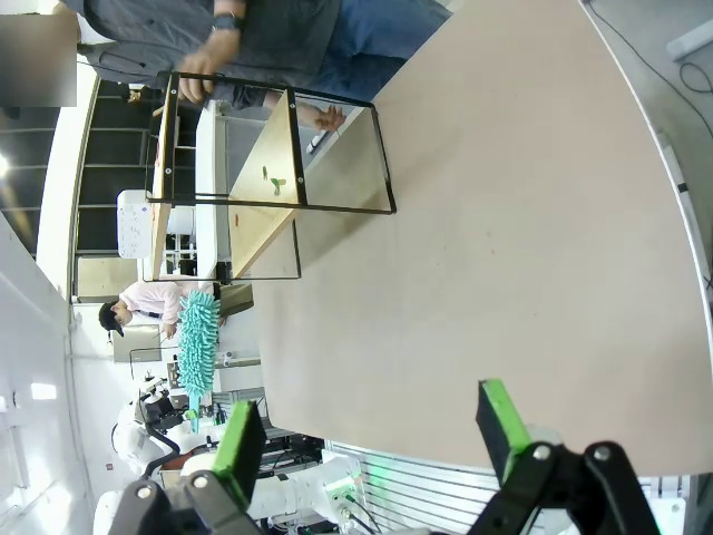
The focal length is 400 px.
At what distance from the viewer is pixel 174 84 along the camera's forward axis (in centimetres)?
46.6

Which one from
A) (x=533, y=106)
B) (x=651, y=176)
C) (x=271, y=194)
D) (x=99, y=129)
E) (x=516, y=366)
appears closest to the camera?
(x=651, y=176)

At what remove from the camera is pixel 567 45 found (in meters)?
0.331

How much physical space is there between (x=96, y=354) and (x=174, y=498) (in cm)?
653.9

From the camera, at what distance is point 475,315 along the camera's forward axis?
1.563 ft

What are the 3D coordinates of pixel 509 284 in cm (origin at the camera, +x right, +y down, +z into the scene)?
(17.2, 0.9, 42.9)

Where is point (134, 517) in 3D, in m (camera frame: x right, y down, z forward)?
(-0.057, 0.061, 0.077)

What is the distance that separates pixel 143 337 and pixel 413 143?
6195 millimetres

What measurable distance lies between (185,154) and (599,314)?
6.903 meters

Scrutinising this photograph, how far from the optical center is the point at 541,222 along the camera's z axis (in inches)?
15.29

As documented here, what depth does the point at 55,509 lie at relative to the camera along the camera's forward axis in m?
2.716

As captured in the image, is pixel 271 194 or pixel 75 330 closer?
pixel 271 194

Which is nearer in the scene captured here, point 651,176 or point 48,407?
point 651,176

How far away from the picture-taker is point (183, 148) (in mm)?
5903

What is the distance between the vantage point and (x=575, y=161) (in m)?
0.346

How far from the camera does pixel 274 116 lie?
24.07 inches

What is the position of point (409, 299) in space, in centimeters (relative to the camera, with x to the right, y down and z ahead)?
(7.8, 3.4, 59.0)

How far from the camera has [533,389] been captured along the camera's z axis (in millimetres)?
400

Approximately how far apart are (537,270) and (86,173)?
7.249 m

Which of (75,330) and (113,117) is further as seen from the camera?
(113,117)

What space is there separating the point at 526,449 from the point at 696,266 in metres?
0.286

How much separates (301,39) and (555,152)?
2.059 ft

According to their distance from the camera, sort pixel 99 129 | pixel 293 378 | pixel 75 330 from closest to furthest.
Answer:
1. pixel 293 378
2. pixel 75 330
3. pixel 99 129
